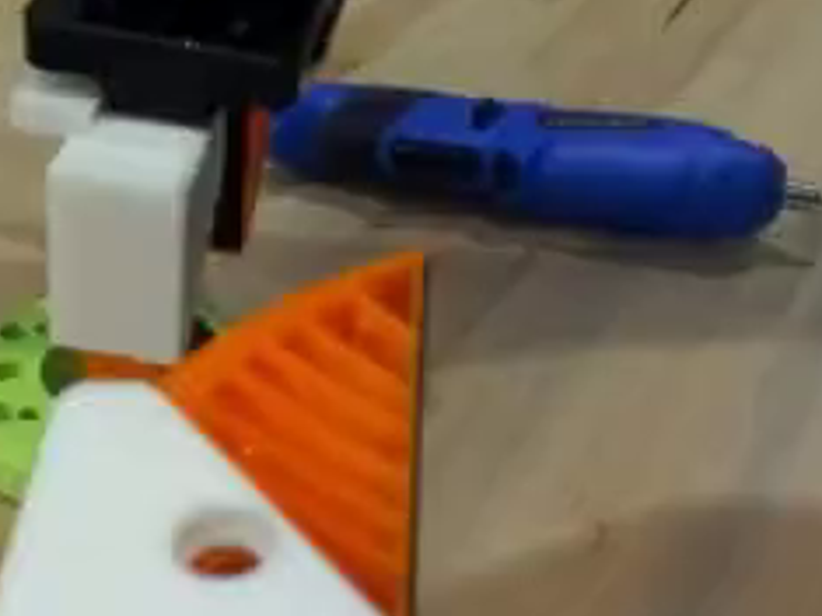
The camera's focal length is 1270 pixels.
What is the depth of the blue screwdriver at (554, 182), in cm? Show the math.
Actual span ≈ 4.3 cm
Edges: (550, 222), (562, 111)
Span in pixels = sqrt((562 - 550)^2 + (222 - 111)^2) = 112 px
Distance from the camera = focal length * actual span / span in pixels = 1270 * 4.3 / 112 = 48.8 cm
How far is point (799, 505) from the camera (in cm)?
38.8
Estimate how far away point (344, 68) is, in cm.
60.4
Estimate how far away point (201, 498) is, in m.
0.14
